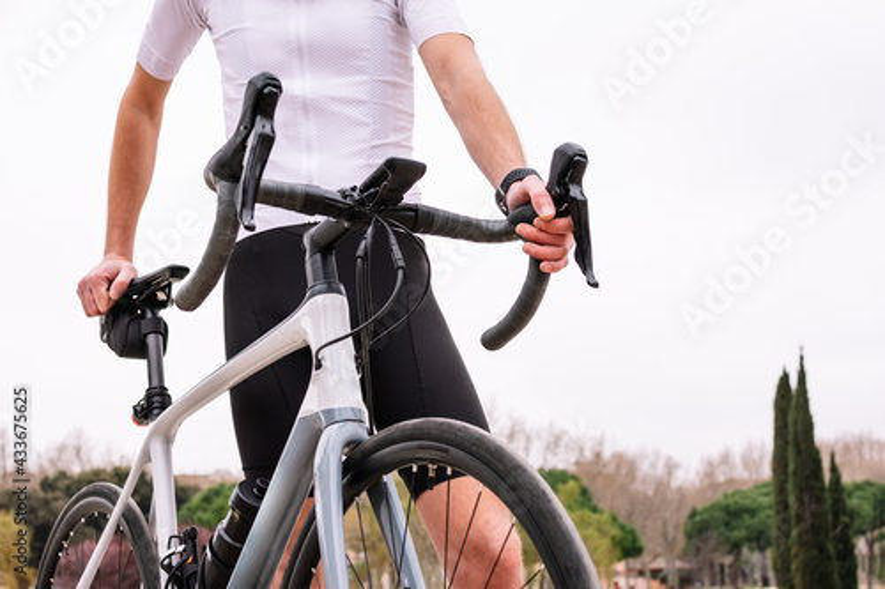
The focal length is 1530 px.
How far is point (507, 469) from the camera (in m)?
1.449
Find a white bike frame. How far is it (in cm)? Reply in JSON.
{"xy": [301, 451], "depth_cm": 164.6}
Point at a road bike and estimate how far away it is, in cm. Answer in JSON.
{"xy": [330, 414], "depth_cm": 163.5}
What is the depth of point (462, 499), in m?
1.630
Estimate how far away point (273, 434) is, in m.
1.896
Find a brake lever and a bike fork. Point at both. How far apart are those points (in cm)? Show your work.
Brake lever: pixel (248, 145), depth ~ 150.6 cm
Bike fork: pixel (335, 510), depth ~ 155.6 cm
Offset across the image ~ 37.5 cm
Depth offset = 155.6 - 150.6 = 5.0 cm
Straight-line distance = sqrt(offset across the image**2 + depth offset**2) = sqrt(37.5**2 + 5.0**2) = 37.8 cm
